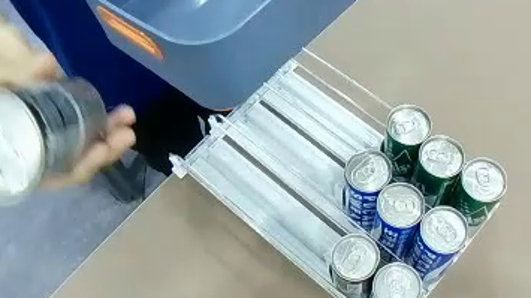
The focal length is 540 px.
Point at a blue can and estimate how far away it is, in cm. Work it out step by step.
Position in the image: (401, 204)
Opposite edges: (377, 211), (416, 227)
Apparent span = √((416 − 377)² + (227 − 211)²) = 42 px
Actual span ≈ 4.4 cm
Distance = focal length × actual span ÷ apparent span = 540 × 4.4 ÷ 42 = 56.6 cm
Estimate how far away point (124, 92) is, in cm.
81.9
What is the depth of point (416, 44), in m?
0.796
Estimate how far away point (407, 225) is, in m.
0.548
